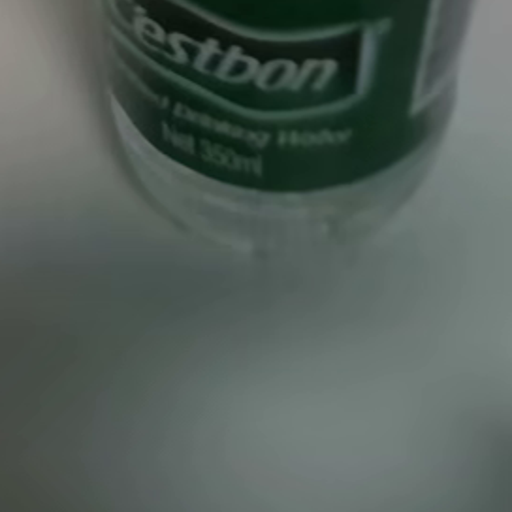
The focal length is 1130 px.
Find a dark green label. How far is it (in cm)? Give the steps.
Pixel: (283, 68)
Edge pixels: (104, 18), (461, 40)
Apparent size = √((461 - 104)² + (40 - 18)²) = 358 px
Actual size ≈ 5.2 cm
Distance from the camera = focal length × actual size / apparent size = 1130 × 5.2 / 358 = 16.4 cm
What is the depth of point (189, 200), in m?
0.189
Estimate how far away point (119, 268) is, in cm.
19.8
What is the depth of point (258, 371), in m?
0.190
